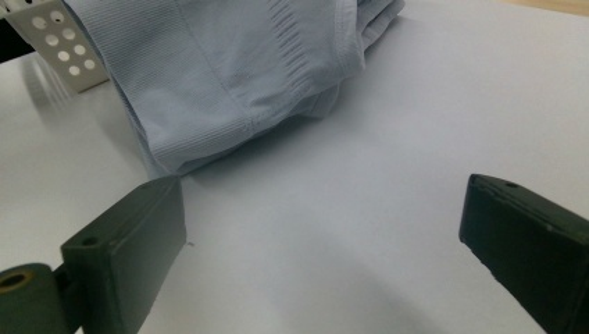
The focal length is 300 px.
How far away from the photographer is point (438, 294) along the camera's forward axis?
0.135m

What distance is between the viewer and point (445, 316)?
0.129 metres

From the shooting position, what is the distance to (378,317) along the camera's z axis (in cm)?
13.2

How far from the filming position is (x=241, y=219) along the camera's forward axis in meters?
0.178

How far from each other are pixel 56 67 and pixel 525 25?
17.50 inches

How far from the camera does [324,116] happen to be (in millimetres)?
229

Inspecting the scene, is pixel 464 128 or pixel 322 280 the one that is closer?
pixel 322 280

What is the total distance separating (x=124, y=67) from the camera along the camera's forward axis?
0.573ft

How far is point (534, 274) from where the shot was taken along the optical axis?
68mm

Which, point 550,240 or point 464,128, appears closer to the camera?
point 550,240

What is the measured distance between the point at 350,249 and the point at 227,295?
6.6cm

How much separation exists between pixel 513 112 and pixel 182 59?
0.221 m

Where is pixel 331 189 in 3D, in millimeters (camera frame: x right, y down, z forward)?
(23, 13, 183)

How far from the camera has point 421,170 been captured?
0.600ft

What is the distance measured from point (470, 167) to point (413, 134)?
0.042 meters

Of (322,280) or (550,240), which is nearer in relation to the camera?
(550,240)

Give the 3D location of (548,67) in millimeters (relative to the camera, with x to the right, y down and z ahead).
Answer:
(197, -78, 232)

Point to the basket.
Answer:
[49,42]
